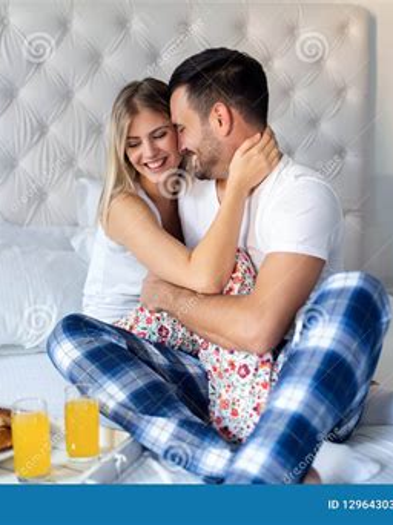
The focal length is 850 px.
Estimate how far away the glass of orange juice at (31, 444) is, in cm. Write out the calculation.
Edges: (29, 398), (34, 479)
Physical span ≈ 11.8 cm
Apparent span = √((34 − 29)² + (479 − 398)²) = 81 px
Depth = focal length × physical span / apparent span = 850 × 11.8 / 81 = 123.8 cm
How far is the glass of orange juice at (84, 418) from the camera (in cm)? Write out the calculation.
Edges: (76, 385), (77, 459)
Physical span ≈ 11.2 cm
Apparent span = √((77 − 76)² + (459 − 385)²) = 74 px
Depth = focal length × physical span / apparent span = 850 × 11.2 / 74 = 128.6 cm
